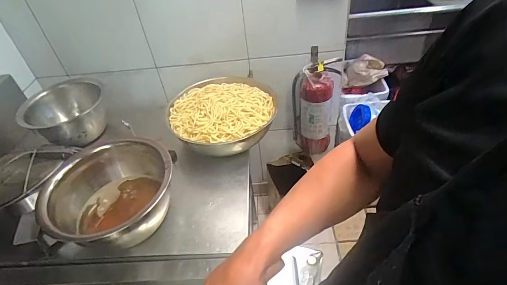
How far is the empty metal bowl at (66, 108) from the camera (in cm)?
107.6
